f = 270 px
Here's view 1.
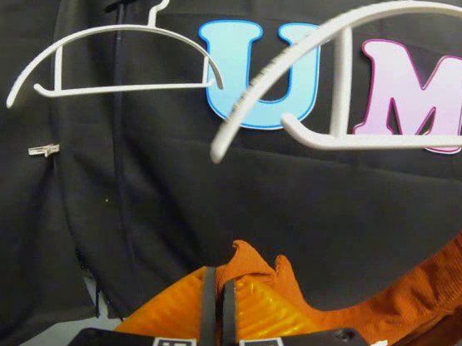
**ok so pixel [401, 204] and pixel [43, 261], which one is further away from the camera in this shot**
pixel [43, 261]

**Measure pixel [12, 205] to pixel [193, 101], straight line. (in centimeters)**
69.4

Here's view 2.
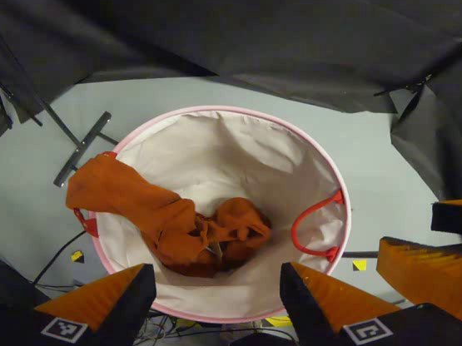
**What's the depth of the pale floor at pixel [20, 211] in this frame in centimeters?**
74.5

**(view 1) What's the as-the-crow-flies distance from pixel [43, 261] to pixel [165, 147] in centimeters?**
70.9

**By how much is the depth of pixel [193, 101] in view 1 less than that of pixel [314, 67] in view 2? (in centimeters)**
15.3

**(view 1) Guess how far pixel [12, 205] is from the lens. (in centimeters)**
63.9

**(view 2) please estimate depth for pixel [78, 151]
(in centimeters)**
83.6

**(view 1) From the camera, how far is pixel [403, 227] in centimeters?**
67.4

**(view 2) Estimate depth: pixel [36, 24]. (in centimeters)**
48.3

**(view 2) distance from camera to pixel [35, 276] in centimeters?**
68.3

